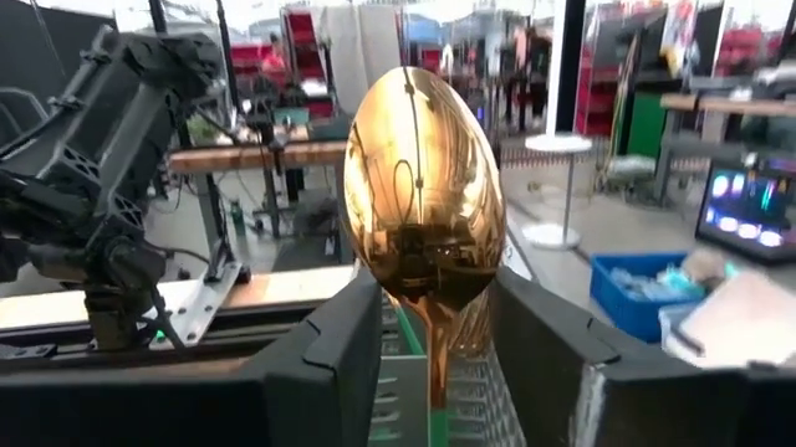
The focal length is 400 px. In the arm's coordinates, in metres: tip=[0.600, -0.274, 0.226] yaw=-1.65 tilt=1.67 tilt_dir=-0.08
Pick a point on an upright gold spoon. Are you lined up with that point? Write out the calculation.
Upright gold spoon: at (423, 198)
Where the gripper would land if it went straight down: below the image
Gap right in the image: about -0.004 m
Gap up in the image: about -0.010 m, ignoring height (the point only appears above the landing spot because of the viewpoint)
Image right, in the arm's axes = (cos(yaw), sin(yaw)) = (cos(-1.65), sin(-1.65)) = (-0.079, -0.997)
Image up, in the arm's axes = (-sin(yaw), cos(yaw)) = (0.997, -0.079)
Move = gap right * image right + gap up * image up = -0.004 * (-0.079, -0.997) + (-0.010) * (0.997, -0.079) = (-0.010, 0.005) m
Goal = tip + move = (0.600, -0.274) + (-0.010, 0.005) = (0.590, -0.269) m
Length of the move = sqrt((-0.010)^2 + 0.005^2) = 0.011 m
Lined up (within 0.02 m)? 0.011 < 0.02, so yes
